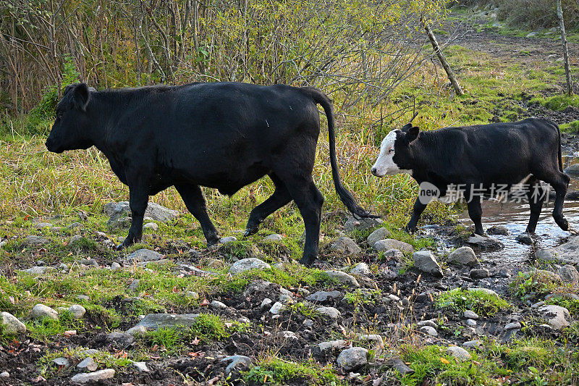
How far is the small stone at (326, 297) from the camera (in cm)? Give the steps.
Endpoints: (306, 299), (340, 292)
Physical size ≈ 28.1 cm
Size in pixels = √((340 - 306)² + (299 - 292)²) = 35 px
Focal length ≈ 1320 px
Depth = focal length · physical size / size in pixels = 1320 · 28.1 / 35 = 1059.8 cm
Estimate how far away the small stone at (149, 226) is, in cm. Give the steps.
Endpoints: (143, 225), (158, 227)
Physical size ≈ 17.7 cm
Size in pixels = √((158 - 143)² + (227 - 225)²) = 15 px
Depth = focal length · physical size / size in pixels = 1320 · 17.7 / 15 = 1557.6 cm
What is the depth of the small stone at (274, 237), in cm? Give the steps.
Endpoints: (265, 237), (282, 237)
Physical size ≈ 19.5 cm
Size in pixels = 282 - 265 = 17 px
Depth = focal length · physical size / size in pixels = 1320 · 19.5 / 17 = 1514.1 cm
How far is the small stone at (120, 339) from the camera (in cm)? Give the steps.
Endpoints: (108, 333), (132, 343)
Physical size ≈ 17.1 cm
Size in pixels = √((132 - 108)² + (343 - 333)²) = 26 px
Depth = focal length · physical size / size in pixels = 1320 · 17.1 / 26 = 868.2 cm
